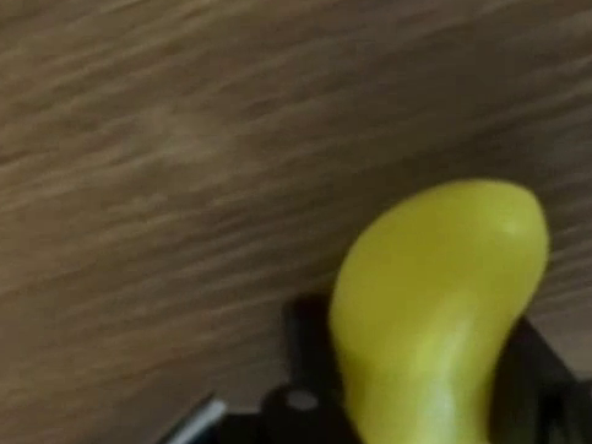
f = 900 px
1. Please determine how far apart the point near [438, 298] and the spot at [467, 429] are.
2.4 centimeters
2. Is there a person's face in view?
No, there isn't
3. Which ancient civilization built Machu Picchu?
Machu Picchu was built by the Inca.
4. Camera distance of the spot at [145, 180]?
17.7 centimeters
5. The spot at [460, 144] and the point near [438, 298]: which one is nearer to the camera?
the point near [438, 298]
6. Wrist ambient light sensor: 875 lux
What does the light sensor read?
The light sensor reads 875 lux.
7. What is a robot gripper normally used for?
It is used for grasping and holding objects.
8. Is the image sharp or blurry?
Rather blurry
